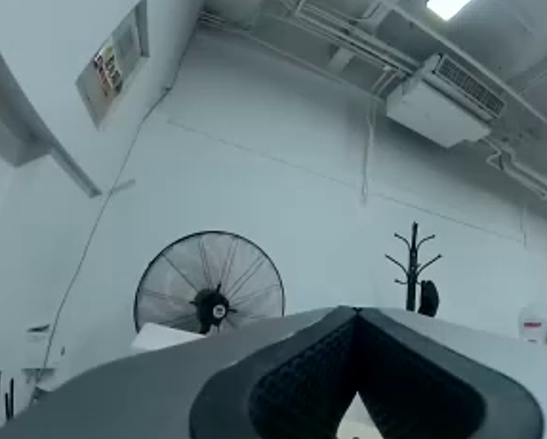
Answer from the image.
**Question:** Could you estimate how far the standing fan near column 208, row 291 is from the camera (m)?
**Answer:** Roughly 1.56 m

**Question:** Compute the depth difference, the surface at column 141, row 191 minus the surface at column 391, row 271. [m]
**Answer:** Roughly -0.34 m

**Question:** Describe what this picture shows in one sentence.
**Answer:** A tilted, upward view of a white-walled room with a large black fan, a black coat stand, a white air conditioning unit near a ceiling with exposed pipes, and dark gripper fingers in the foreground.

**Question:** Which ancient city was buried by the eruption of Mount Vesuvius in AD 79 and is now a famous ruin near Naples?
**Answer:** Pompeii

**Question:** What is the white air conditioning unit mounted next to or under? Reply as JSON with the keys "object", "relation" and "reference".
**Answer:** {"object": "white air conditioning unit", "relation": "under", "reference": "ceiling"}

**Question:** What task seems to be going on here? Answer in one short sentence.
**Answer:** No clear task is visible, as the gripper is just pointed up toward the wall and ceiling.

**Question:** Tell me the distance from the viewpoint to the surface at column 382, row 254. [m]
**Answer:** Roughly 2.23 m

